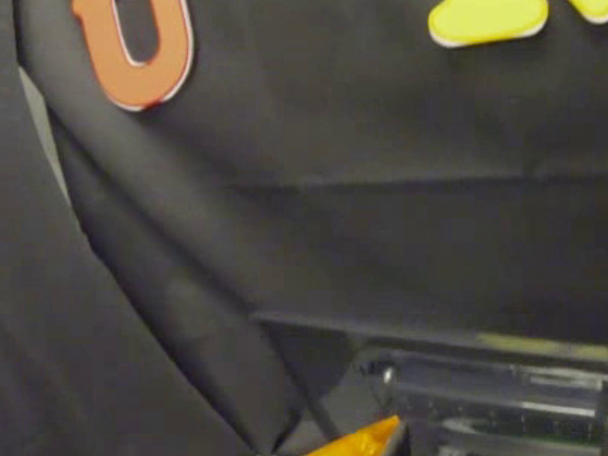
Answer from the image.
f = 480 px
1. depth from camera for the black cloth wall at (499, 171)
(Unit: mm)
Approximately 478 millimeters.
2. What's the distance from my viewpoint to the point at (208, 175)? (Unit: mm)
I'd say 716 millimeters.
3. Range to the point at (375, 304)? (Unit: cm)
66.9 centimeters from the camera.
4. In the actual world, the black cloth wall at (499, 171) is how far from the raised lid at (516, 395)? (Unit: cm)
That's roughly 32.9 centimeters.
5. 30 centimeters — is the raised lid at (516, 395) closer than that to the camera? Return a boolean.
True
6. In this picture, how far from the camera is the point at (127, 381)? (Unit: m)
It's 0.933 meters away.
